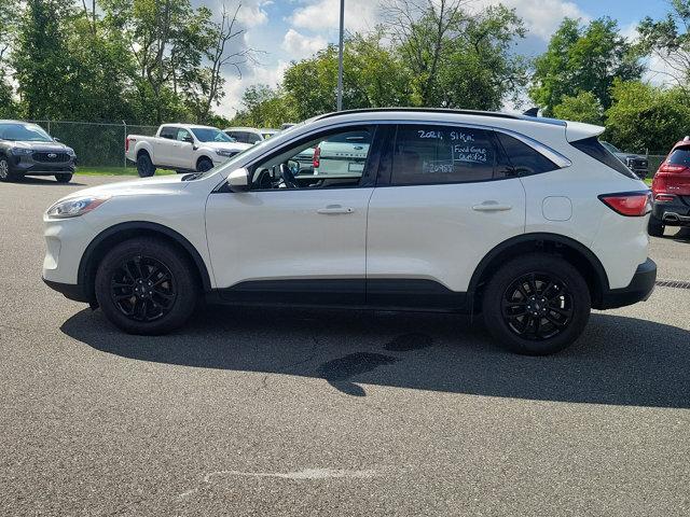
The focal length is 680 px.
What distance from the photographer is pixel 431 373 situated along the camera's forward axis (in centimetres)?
468

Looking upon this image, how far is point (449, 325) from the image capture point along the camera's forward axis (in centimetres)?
596

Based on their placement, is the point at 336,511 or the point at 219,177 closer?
the point at 336,511

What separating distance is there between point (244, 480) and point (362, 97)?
41208 millimetres

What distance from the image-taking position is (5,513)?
281 cm

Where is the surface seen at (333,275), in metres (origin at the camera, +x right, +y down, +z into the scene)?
(-0.08, 0.12, 5.08)

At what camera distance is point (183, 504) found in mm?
2926

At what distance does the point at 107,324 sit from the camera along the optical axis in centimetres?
557

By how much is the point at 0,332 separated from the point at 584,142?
4680mm

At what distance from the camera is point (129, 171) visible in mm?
28312

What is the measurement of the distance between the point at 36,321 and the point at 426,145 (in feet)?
11.3

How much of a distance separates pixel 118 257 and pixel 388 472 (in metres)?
2.94

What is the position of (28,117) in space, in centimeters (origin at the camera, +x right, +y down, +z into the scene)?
(-1622, -721, 3500)

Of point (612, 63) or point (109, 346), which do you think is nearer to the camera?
point (109, 346)

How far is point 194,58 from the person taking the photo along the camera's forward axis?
48188mm

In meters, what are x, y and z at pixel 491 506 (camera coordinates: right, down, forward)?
(0.64, 1.09, 2.99)

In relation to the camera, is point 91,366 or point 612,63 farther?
point 612,63

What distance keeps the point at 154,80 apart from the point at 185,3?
18.1 feet

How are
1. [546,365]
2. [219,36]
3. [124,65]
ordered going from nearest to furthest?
[546,365], [124,65], [219,36]

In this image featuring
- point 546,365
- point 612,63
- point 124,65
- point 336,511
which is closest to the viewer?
point 336,511

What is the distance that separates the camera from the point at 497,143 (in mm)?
5117

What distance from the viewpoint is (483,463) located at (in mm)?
3381

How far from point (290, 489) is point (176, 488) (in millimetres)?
510
